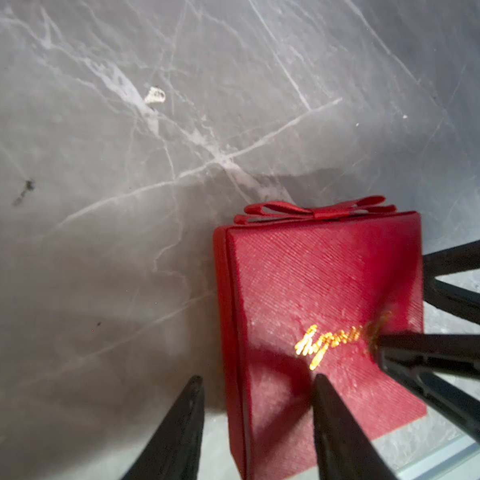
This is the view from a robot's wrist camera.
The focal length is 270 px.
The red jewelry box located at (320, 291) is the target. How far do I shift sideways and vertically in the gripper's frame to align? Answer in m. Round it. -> It's 0.02 m to the right and 0.03 m up.
